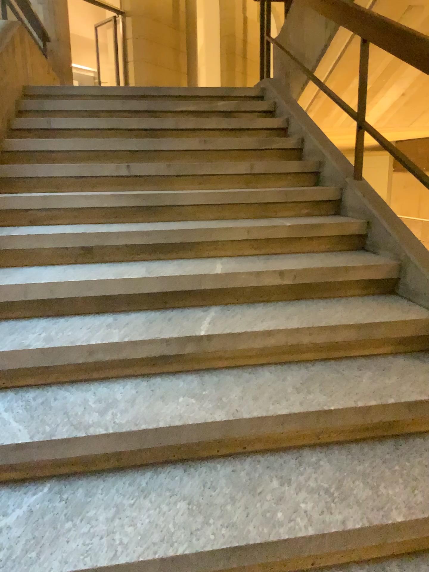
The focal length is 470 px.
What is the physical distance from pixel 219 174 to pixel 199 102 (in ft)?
4.23

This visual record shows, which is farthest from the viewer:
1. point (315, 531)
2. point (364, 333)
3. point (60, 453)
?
point (364, 333)

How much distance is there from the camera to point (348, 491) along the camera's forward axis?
1.32m

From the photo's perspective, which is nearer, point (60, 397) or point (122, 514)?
point (122, 514)

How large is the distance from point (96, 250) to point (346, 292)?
1.17 metres

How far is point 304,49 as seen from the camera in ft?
12.0

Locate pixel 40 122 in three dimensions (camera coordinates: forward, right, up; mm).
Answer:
(3242, -1186, 1073)

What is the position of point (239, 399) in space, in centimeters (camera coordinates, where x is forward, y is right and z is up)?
(152, 8, -39)

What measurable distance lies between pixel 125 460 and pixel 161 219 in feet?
4.49

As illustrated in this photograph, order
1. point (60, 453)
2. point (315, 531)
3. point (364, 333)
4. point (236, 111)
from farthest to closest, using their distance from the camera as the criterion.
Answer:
point (236, 111) → point (364, 333) → point (60, 453) → point (315, 531)

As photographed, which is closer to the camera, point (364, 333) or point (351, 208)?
point (364, 333)

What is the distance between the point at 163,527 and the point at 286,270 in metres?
1.20

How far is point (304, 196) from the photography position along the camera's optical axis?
264cm

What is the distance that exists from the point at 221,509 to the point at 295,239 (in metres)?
1.46

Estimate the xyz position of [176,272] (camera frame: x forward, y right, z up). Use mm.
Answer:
(2023, -158, 30)

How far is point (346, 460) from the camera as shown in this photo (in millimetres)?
1454

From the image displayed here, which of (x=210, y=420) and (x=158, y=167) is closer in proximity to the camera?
(x=210, y=420)

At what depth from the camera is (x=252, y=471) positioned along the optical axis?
1.41 meters

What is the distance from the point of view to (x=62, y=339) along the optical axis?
5.51ft

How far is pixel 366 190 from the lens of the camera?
2486 mm

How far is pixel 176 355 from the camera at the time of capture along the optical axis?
1717 mm

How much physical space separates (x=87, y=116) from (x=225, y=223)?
1657mm

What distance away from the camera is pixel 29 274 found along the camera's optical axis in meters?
1.93
